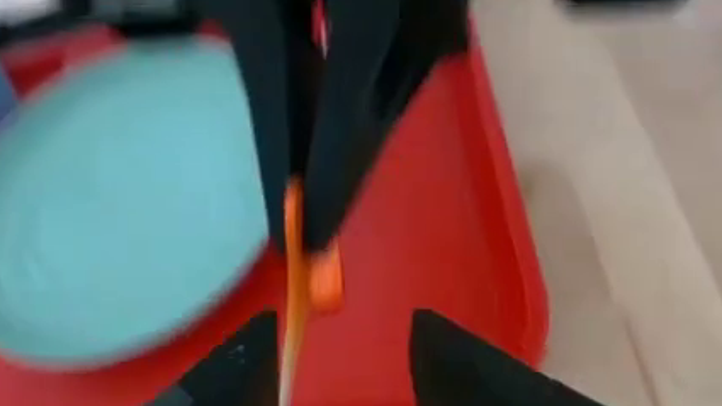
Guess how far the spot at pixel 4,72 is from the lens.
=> ~17.7 inches.
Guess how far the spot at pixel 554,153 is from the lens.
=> ~13.5 inches.
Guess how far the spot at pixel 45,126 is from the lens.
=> ~16.0 inches.
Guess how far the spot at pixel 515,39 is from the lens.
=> ~15.7 inches.
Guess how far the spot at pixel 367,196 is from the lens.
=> ~13.7 inches.
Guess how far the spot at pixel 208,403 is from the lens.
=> ~2.5 inches.
